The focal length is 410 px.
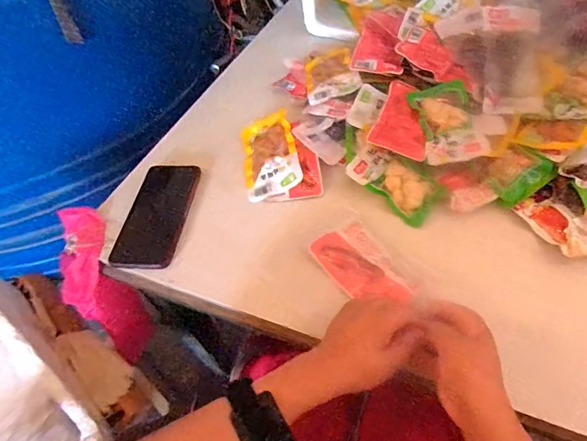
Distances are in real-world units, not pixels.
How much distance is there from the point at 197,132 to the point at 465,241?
439 millimetres

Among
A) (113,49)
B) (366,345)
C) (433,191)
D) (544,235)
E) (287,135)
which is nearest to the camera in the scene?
(366,345)

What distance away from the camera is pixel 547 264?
43.8 centimetres

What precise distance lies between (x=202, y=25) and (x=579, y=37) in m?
0.781

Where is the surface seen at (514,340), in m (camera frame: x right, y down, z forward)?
(0.222, 0.119, 0.392)

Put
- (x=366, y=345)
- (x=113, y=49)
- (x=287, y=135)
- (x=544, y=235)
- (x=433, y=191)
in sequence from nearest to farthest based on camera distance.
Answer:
(x=366, y=345) → (x=544, y=235) → (x=433, y=191) → (x=287, y=135) → (x=113, y=49)

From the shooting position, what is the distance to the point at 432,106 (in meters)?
0.540

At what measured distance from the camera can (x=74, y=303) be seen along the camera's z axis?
0.518 metres

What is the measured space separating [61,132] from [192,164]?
0.407 meters

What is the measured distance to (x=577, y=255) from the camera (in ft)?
1.423

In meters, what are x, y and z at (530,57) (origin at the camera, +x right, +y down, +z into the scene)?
(0.339, -0.233, 0.553)

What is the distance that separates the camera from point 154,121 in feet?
3.344

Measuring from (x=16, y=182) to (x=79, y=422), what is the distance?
1.883 feet

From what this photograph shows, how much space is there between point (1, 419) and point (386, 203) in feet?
1.654

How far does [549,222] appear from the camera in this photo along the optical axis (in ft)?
1.509

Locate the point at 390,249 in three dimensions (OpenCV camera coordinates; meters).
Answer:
(0.117, 0.034, 0.480)

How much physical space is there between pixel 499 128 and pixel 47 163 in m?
0.862

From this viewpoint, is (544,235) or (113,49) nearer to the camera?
(544,235)

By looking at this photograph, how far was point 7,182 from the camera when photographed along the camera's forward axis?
885mm

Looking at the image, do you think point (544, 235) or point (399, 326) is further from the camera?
point (544, 235)

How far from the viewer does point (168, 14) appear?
2.989ft

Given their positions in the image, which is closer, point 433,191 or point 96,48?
point 433,191

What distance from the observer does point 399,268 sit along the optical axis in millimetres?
458
